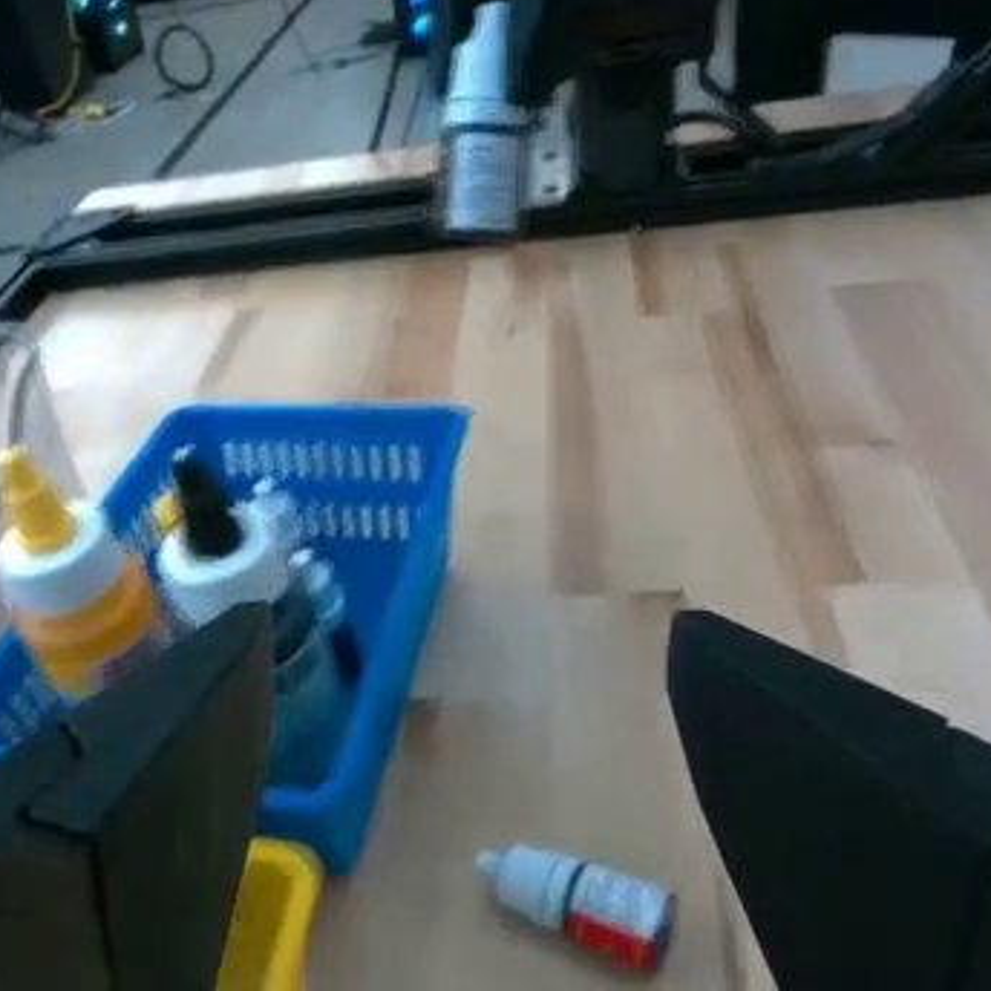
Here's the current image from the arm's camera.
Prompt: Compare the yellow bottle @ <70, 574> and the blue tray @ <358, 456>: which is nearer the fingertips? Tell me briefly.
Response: The yellow bottle is the nearer one.

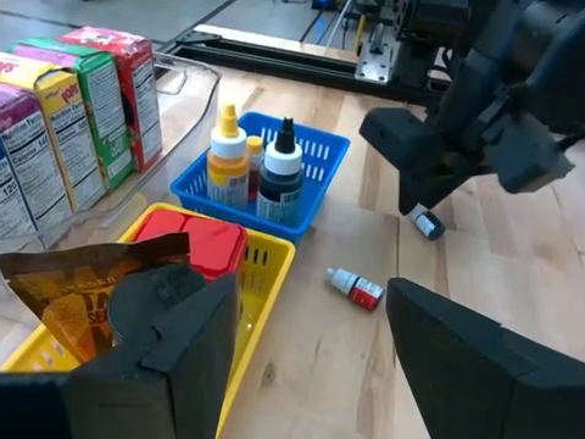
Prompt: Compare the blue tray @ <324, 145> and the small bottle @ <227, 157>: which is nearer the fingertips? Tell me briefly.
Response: The small bottle is the nearer one.

